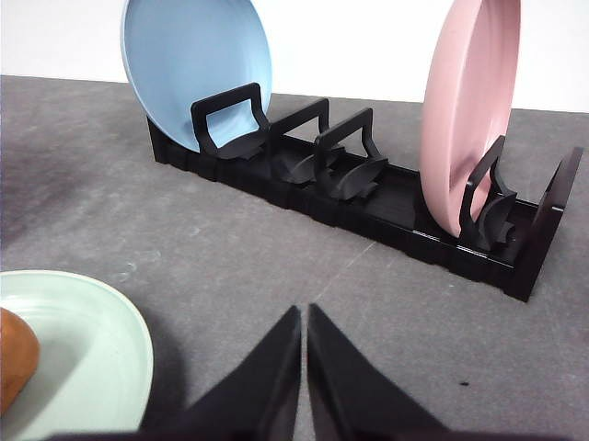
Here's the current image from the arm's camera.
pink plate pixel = 469,109
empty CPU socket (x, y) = no empty CPU socket in this image
